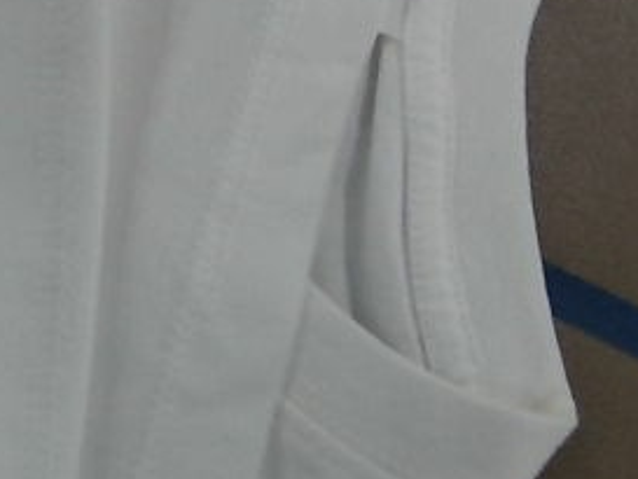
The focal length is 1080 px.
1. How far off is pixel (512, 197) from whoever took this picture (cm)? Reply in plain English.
The camera is separated from pixel (512, 197) by 22.4 centimeters.
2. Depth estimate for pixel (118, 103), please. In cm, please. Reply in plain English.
The estimated depth of pixel (118, 103) from the camera is 20.7 centimeters.
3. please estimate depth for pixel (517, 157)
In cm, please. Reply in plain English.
Pixel (517, 157) lies at roughly 22.6 centimeters from the camera.
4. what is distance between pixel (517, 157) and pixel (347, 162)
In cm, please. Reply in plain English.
Between pixel (517, 157) and pixel (347, 162), the distance is 3.6 centimeters.
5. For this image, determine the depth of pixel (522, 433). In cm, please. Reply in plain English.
From the viewpoint of this photo, pixel (522, 433) is 21.2 centimeters away.
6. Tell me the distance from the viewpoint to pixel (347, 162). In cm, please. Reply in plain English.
Pixel (347, 162) lies at roughly 21.6 centimeters from the camera.
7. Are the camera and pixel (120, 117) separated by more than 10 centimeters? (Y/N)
Y
